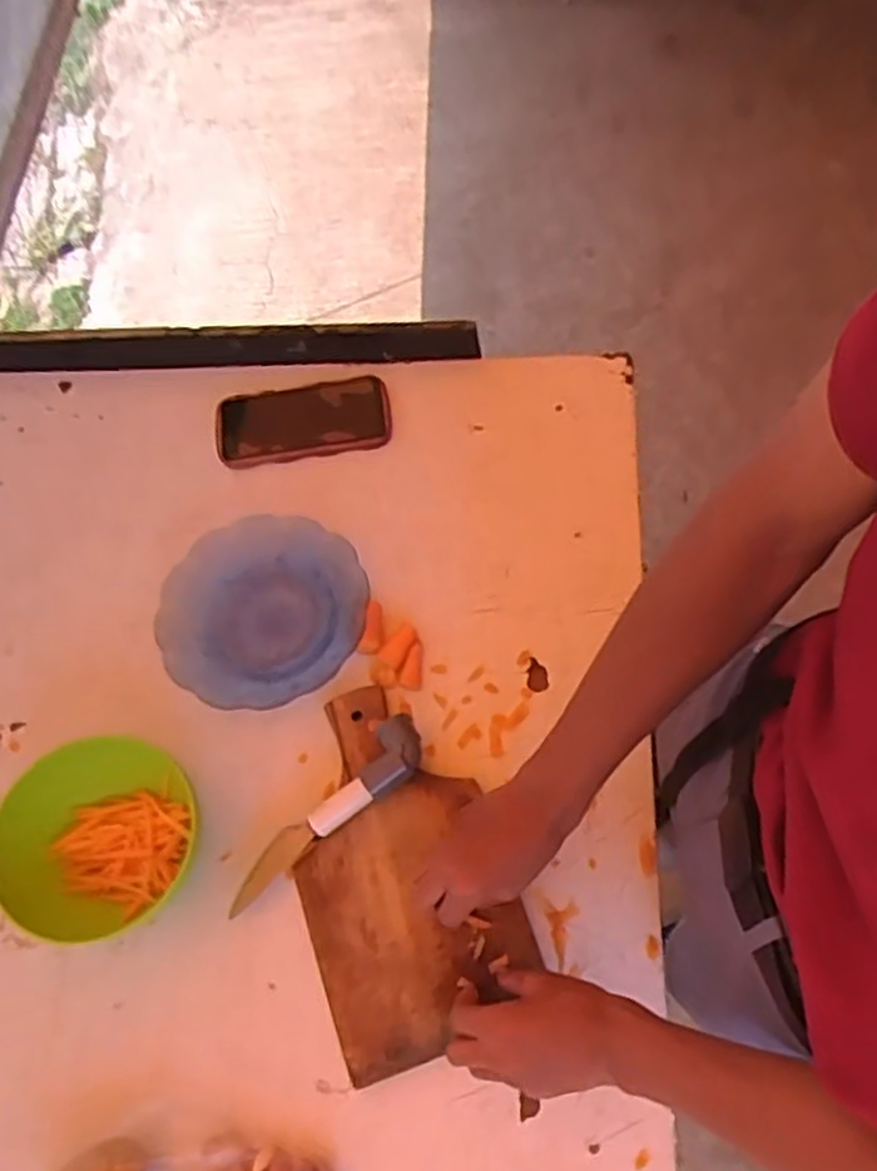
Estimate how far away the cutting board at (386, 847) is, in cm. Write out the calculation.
Opposite edges: (328, 701), (444, 1054)
True span across the view: about 29.9 cm
Span in the image = sqrt((444 - 328)^2 + (1054 - 701)^2) = 372 px
Focal length: about 790 px
Depth = focal length * true span / span in the image = 790 * 29.9 / 372 = 63.5 cm
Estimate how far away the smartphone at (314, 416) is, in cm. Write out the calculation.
Opposite edges: (215, 436), (390, 409)
True span across the view: about 17.9 cm
Span in the image = sqrt((390 - 215)^2 + (436 - 409)^2) = 177 px
Depth = focal length * true span / span in the image = 790 * 17.9 / 177 = 79.9 cm
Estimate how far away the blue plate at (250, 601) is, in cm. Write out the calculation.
Opposite edges: (156, 610), (366, 610)
True span across the view: about 18.9 cm
Span in the image = 366 - 156 = 210 px
Depth = focal length * true span / span in the image = 790 * 18.9 / 210 = 71.1 cm
